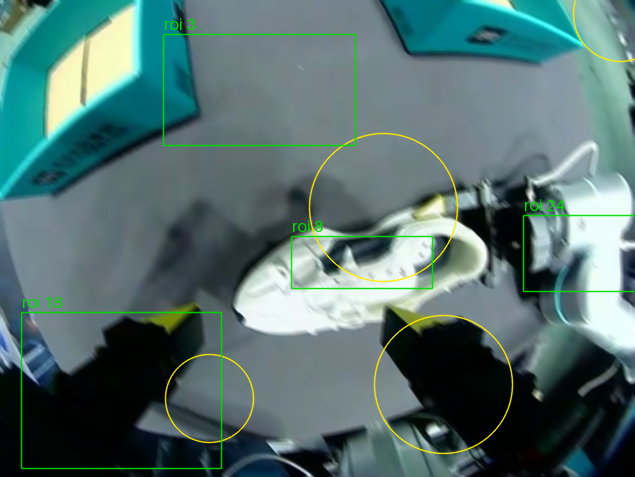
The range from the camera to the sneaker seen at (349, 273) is 0.241 meters.
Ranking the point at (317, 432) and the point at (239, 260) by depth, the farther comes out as the point at (317, 432).
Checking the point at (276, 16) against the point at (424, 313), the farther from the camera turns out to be the point at (424, 313).
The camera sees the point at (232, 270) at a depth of 0.318 meters.
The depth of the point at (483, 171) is 0.308 meters.
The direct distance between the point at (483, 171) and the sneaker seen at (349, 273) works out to 0.264 meters.
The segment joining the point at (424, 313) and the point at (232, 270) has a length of 0.288 meters.
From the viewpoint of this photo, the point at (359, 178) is 0.301 meters away.
